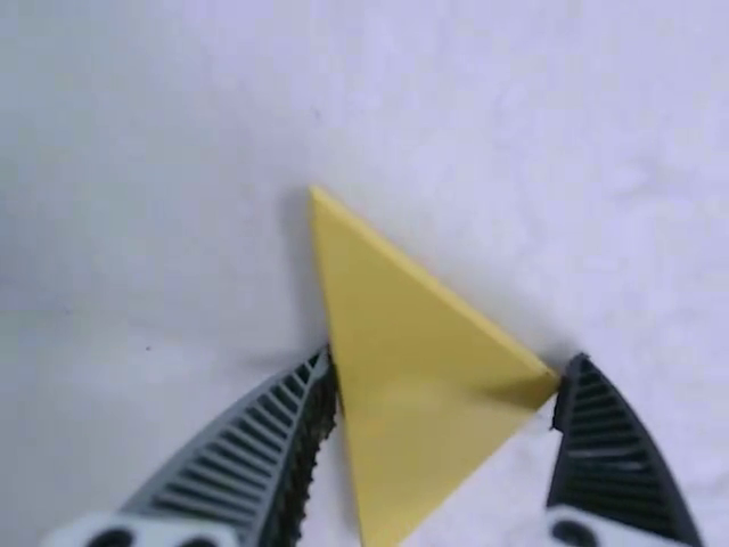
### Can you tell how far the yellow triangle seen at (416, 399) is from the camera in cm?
11.7 cm

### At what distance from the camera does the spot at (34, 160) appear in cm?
10.5 cm

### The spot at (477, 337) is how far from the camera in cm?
11.1 cm

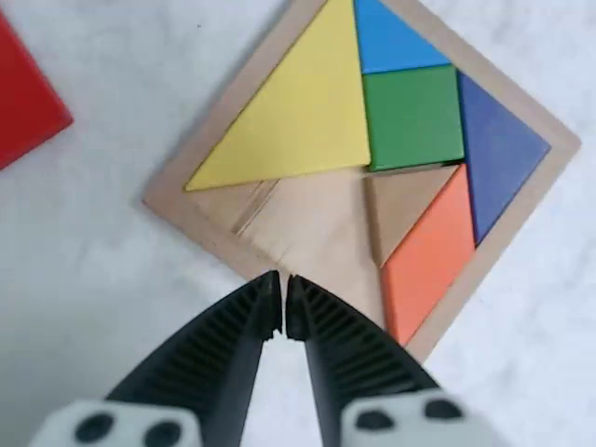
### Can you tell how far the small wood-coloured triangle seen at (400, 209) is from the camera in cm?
15.8 cm

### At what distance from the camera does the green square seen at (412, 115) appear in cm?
15.7 cm

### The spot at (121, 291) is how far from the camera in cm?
16.1 cm

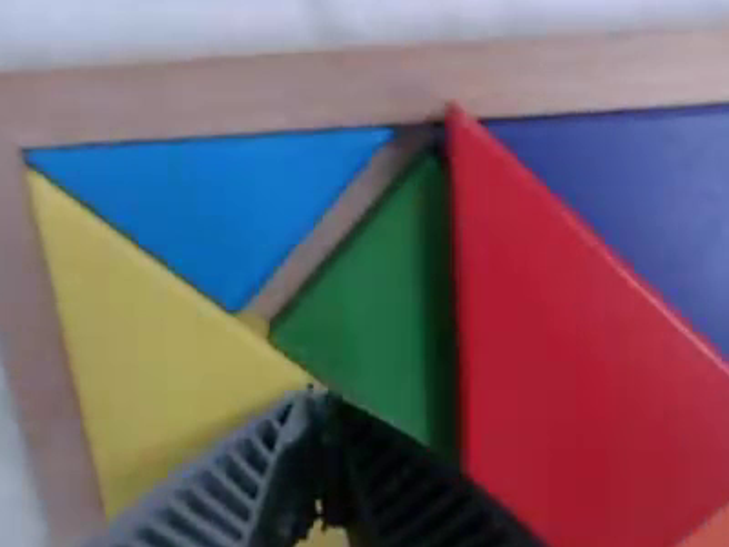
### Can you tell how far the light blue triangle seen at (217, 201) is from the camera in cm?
12.3 cm

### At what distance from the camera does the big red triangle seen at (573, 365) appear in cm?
12.6 cm

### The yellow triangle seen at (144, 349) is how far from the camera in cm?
13.0 cm

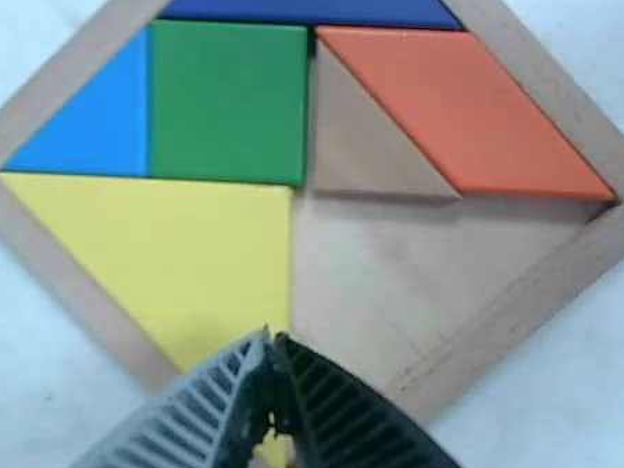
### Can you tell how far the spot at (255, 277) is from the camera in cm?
14.5 cm

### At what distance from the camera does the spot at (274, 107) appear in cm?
14.1 cm

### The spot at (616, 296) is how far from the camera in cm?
15.3 cm

